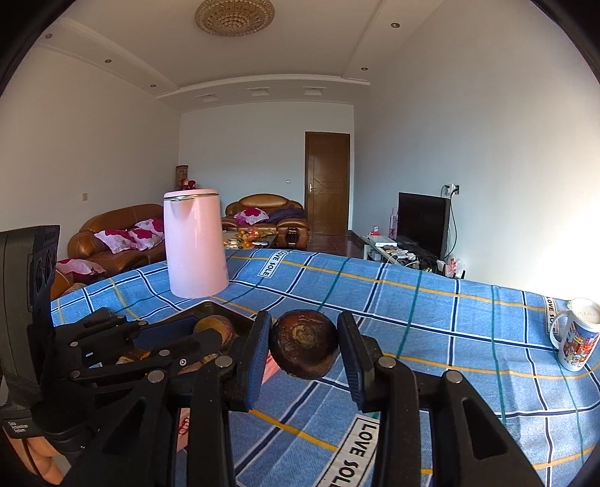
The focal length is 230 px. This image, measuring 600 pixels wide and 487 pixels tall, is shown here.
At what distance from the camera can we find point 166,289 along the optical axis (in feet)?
1.50

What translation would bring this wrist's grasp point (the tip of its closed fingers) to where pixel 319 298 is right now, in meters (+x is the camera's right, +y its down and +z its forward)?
(0.030, 0.039, 0.292)

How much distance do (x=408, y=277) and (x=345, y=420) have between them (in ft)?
0.97

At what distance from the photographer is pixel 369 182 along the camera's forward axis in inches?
134.51

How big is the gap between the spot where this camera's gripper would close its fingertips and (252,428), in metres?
0.14

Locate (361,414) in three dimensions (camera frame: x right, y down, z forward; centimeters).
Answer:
(6.0, 15.9, 19.0)

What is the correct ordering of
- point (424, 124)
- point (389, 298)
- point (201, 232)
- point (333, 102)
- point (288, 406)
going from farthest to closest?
1. point (333, 102)
2. point (424, 124)
3. point (201, 232)
4. point (389, 298)
5. point (288, 406)

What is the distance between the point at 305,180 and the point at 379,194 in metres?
1.73

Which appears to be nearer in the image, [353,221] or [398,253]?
[398,253]

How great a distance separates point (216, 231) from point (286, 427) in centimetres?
37.8

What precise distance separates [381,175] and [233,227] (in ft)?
7.53

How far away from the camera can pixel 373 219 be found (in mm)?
3334

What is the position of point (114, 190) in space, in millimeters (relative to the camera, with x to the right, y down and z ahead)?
(-2667, -963, 2339)

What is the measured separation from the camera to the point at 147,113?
8.830 feet

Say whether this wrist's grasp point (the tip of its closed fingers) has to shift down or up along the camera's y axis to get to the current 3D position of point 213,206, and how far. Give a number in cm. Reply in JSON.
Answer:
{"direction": "up", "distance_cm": 14.0}

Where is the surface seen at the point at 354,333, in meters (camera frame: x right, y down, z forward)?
(0.023, 0.034, 0.100)

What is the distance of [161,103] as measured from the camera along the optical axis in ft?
9.67

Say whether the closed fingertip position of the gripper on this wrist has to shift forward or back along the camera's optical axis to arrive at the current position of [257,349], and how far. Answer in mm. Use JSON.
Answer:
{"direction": "back", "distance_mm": 39}

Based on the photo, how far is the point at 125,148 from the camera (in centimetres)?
239.8

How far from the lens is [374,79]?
8.496 ft

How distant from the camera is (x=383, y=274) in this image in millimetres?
425

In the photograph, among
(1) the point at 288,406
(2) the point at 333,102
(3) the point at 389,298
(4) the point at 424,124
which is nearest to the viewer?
(1) the point at 288,406

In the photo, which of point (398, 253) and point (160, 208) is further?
point (160, 208)

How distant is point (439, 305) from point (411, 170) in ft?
7.13

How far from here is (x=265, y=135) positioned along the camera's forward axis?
12.951 ft

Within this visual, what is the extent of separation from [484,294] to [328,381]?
0.32 m

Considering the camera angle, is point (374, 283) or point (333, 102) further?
point (333, 102)
